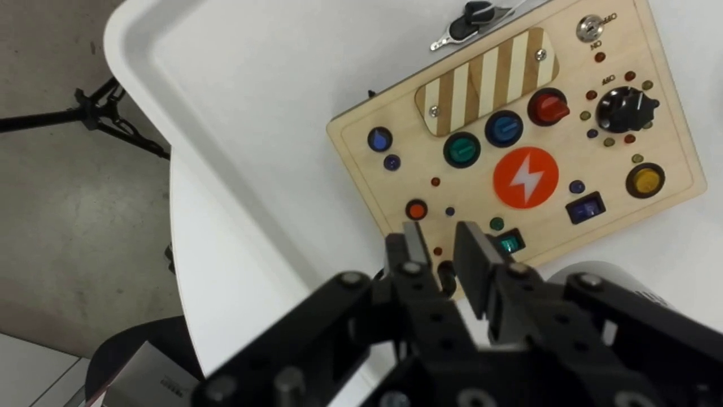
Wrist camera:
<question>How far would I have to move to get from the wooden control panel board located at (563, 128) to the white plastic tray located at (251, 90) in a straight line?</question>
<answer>Approx. 200mm</answer>
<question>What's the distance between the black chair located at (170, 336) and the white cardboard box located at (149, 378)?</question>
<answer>Approx. 67mm</answer>
